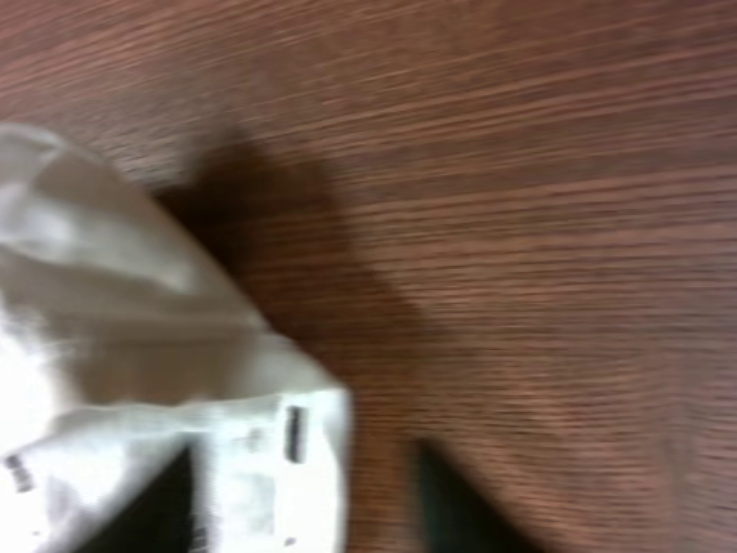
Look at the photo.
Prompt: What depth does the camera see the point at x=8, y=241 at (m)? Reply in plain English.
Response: Depth: 0.088 m.

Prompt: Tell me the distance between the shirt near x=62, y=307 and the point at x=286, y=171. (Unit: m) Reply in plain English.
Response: My estimate is 0.077 m.

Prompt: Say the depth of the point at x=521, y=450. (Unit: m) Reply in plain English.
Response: Depth: 0.141 m.

